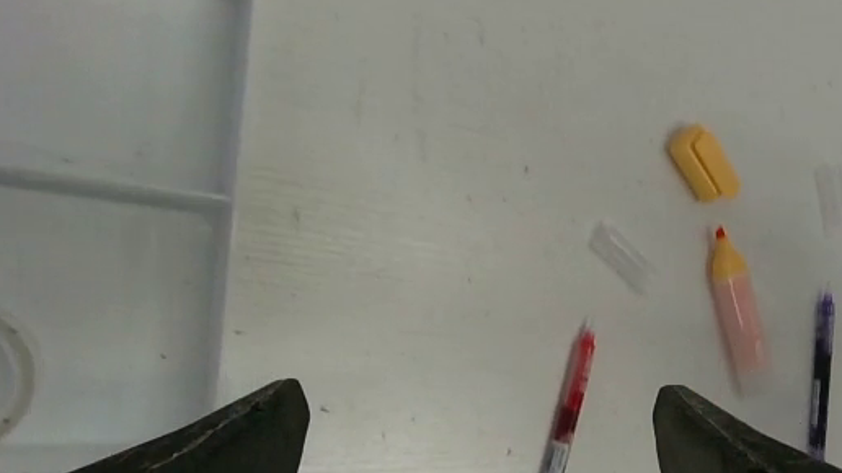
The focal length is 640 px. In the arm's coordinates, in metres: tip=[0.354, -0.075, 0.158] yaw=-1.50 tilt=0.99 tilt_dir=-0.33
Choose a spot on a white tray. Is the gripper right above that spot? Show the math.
White tray: at (118, 25)
Spot straight below the gripper: (320, 361)
Error right in the image ≈ -0.074 m
Error up in the image ≈ 0.121 m
Image right, in the arm's axes = (cos(yaw), sin(yaw)) = (cos(-1.50), sin(-1.50)) = (0.071, -0.997)
Image up, in the arm's axes = (-sin(yaw), cos(yaw)) = (0.997, 0.071)
Move = error right × image right + error up × image up = -0.074 × (0.071, -0.997) + 0.121 × (0.997, 0.071) = (0.115, 0.082) m
Target = tip + move = (0.354, -0.075) + (0.115, 0.082) = (0.469, 0.007) m
Length of the move = √(0.115² + 0.082²) = 0.141 m
Lined up (within 0.02 m)? 0.141 ≥ 0.02, so no
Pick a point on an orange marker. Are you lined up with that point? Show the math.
Orange marker: at (731, 282)
Spot straight below the gripper: (320, 361)
Error right in the image ≈ 0.229 m
Error up in the image ≈ 0.040 m
Image right, in the arm's axes = (cos(yaw), sin(yaw)) = (cos(-1.50), sin(-1.50)) = (0.071, -0.997)
Image up, in the arm's axes = (-sin(yaw), cos(yaw)) = (0.997, 0.071)
Move = error right × image right + error up × image up = 0.229 × (0.071, -0.997) + 0.040 × (0.997, 0.071) = (0.056, -0.225) m
Target = tip + move = (0.354, -0.075) + (0.056, -0.225) = (0.410, -0.300) m
Length of the move = √(0.056² + (-0.225)²) = 0.232 m
Lined up (within 0.02 m)? 0.232 ≥ 0.02, so no
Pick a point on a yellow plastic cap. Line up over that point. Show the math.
Yellow plastic cap: at (695, 149)
Spot straight below the gripper: (320, 361)
Error right in the image ≈ 0.192 m
Error up in the image ≈ 0.110 m
Image right, in the arm's axes = (cos(yaw), sin(yaw)) = (cos(-1.50), sin(-1.50)) = (0.071, -0.997)
Image up, in the arm's axes = (-sin(yaw), cos(yaw)) = (0.997, 0.071)
Move = error right × image right + error up × image up = 0.192 × (0.071, -0.997) + 0.110 × (0.997, 0.071) = (0.123, -0.184) m
Target = tip + move = (0.354, -0.075) + (0.123, -0.184) = (0.477, -0.259) m
Length of the move = √(0.123² + (-0.184)²) = 0.221 m
Lined up to begin with (within 0.02 m)? 0.221 ≥ 0.02, so no
